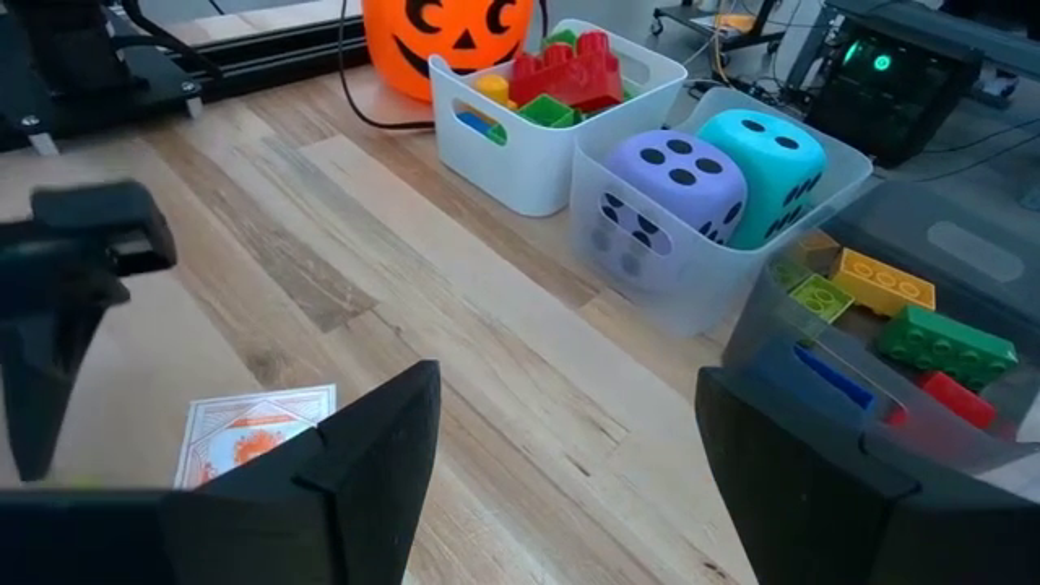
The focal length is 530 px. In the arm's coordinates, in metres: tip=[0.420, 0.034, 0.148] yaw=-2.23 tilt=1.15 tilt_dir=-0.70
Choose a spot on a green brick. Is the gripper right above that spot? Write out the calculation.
Green brick: at (927, 340)
Where the gripper would land: below the image
Offset right in the image ≈ 0.262 m
Offset up in the image ≈ 0.152 m
Image right, in the arm's axes = (cos(yaw), sin(yaw)) = (cos(-2.23), sin(-2.23)) = (-0.612, -0.790)
Image up, in the arm's axes = (-sin(yaw), cos(yaw)) = (0.790, -0.612)
Move = offset right * image right + offset up * image up = 0.262 * (-0.612, -0.790) + 0.152 * (0.790, -0.612) = (-0.040, -0.300) m
Target = tip + move = (0.420, 0.034) + (-0.040, -0.300) = (0.380, -0.266) m
Distance to move = sqrt((-0.040)^2 + (-0.300)^2) = 0.303 m
Lined up (within 0.02 m)? 0.303 >= 0.02, so no
